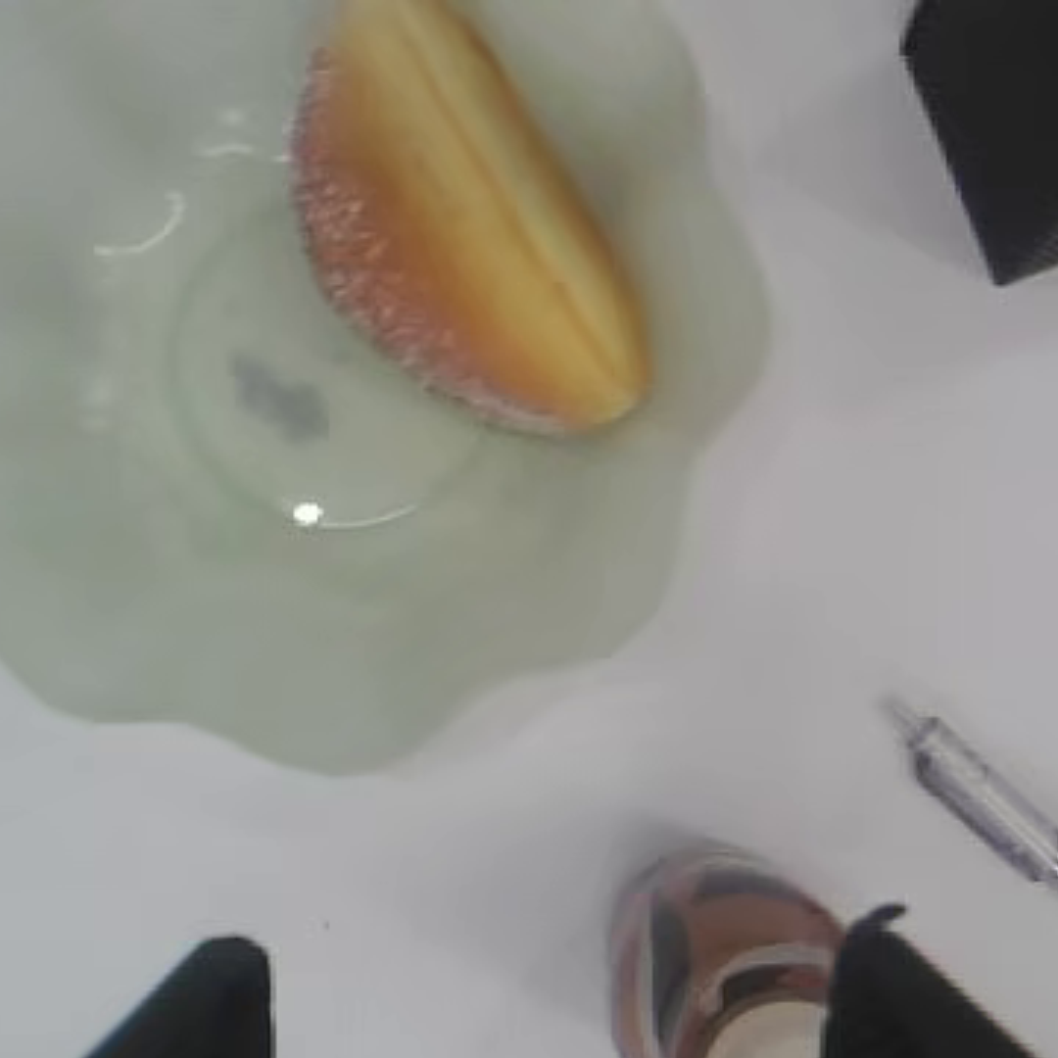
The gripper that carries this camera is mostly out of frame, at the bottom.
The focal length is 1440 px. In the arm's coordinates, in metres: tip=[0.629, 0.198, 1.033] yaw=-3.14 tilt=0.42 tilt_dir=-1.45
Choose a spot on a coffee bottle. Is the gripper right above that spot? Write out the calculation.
Coffee bottle: at (739, 1030)
Spot straight below the gripper: (581, 825)
Error right in the image ≈ 0.027 m
Error up in the image ≈ -0.021 m
Image right, in the arm's axes = (cos(yaw), sin(yaw)) = (cos(-3.14), sin(-3.14)) = (-1.000, -0.002)
Image up, in the arm's axes = (-sin(yaw), cos(yaw)) = (0.002, -1.000)
Move = error right × image right + error up × image up = 0.027 × (-1.000, -0.002) + (-0.021) × (0.002, -1.000) = (-0.027, 0.021) m
Target = tip + move = (0.629, 0.198) + (-0.027, 0.021) = (0.602, 0.219) m
Length of the move = √((-0.027)² + 0.021²) = 0.034 m
Lined up (within 0.02 m)? 0.034 ≥ 0.02, so no
